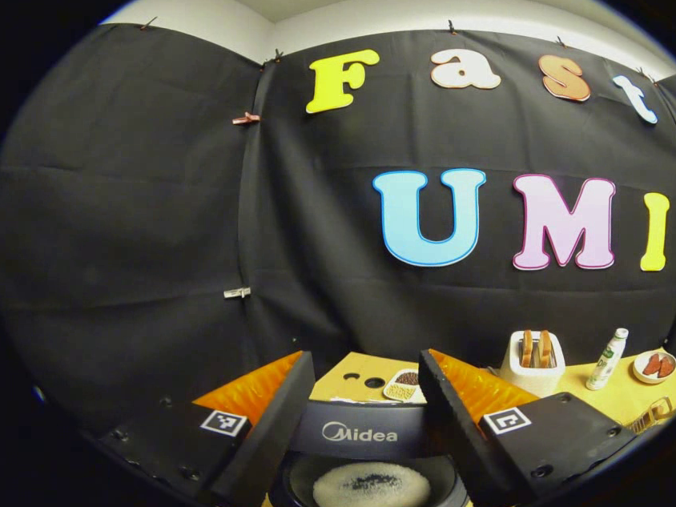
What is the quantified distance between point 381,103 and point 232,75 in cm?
65.3

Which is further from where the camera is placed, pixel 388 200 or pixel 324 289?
pixel 324 289

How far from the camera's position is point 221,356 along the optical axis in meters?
0.789

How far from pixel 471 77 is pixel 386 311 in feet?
3.009

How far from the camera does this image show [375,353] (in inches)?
30.91

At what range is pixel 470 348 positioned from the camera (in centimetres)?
66.3

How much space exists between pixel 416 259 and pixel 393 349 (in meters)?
0.344

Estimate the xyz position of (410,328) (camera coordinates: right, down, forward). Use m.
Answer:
(0.218, 0.266, 0.734)

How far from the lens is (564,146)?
465mm

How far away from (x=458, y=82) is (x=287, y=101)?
2.081 ft

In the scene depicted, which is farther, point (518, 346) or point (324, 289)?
point (324, 289)

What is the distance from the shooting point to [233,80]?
0.757m

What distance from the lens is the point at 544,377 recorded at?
310 mm

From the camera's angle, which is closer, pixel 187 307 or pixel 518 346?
pixel 518 346

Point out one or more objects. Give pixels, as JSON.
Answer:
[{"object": "rice cooker", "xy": [369, 472]}]

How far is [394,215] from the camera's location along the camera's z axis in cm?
71.8

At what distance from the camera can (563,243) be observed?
513mm

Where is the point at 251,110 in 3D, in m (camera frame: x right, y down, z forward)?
(-0.386, -0.672, 0.876)
